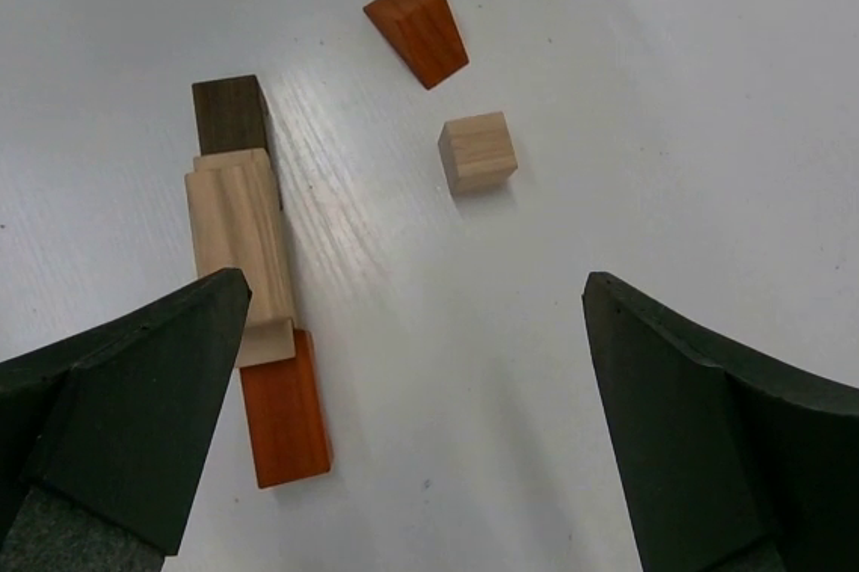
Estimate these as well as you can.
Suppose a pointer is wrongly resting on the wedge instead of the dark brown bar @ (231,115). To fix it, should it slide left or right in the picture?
Left.
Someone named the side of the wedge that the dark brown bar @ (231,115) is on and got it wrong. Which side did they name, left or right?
Right.
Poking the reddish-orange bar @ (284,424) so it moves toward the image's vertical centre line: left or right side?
Left.
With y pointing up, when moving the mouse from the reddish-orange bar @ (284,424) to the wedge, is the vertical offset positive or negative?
Positive.
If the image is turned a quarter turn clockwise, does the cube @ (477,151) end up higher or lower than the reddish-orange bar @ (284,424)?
Lower.
